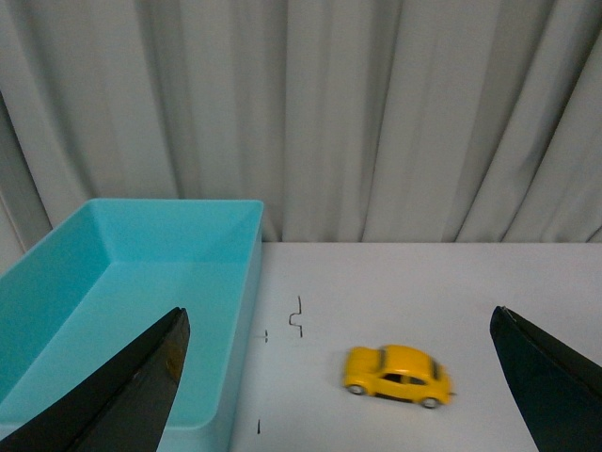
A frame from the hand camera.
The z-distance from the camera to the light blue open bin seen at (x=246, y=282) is 382 mm.
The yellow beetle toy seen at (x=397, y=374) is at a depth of 355 mm.
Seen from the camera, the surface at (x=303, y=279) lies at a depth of 525 mm.
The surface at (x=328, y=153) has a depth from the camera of 512 mm.
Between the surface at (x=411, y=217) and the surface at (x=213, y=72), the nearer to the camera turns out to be the surface at (x=213, y=72).
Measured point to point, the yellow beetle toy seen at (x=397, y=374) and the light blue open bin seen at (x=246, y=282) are 171 mm apart.
